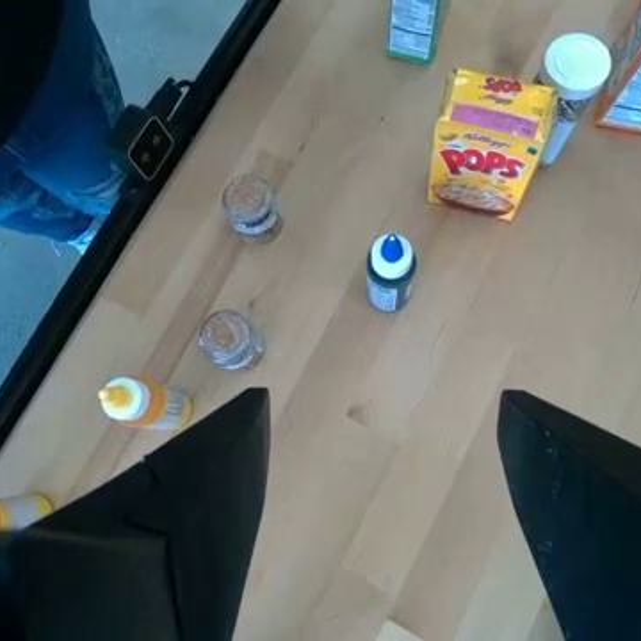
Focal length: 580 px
If the robot picked up the yellow box near (x=494, y=123), it would carry it to the blue-capped bottle by moving it to the left in the frame.
The vertical direction in the picture that takes the blue-capped bottle to the yellow box near (x=494, y=123) is up.
